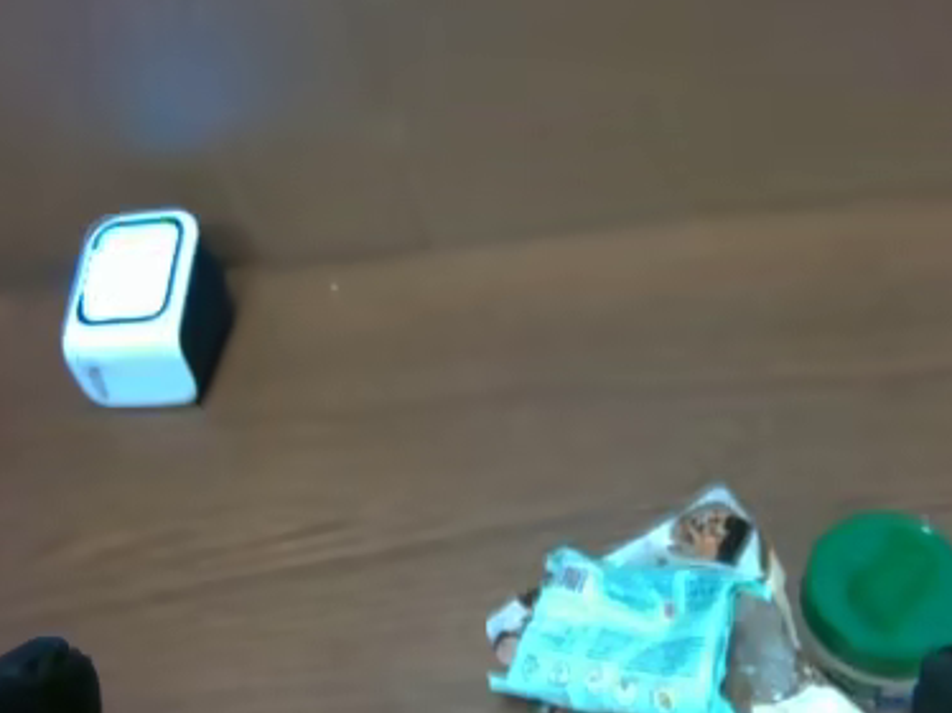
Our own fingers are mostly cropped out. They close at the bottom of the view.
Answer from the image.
### For alignment with the teal packet at (624, 637), is a rightward move of the end effector required?
yes

### please estimate depth for the teal packet at (624, 637)
That's 14.7 inches.

### Moving forward 16 inches along where it's aimed, does the hand stay short of the green-lidded jar?
no

### The green-lidded jar, relative to the gripper: left side or right side?
I'd say right.

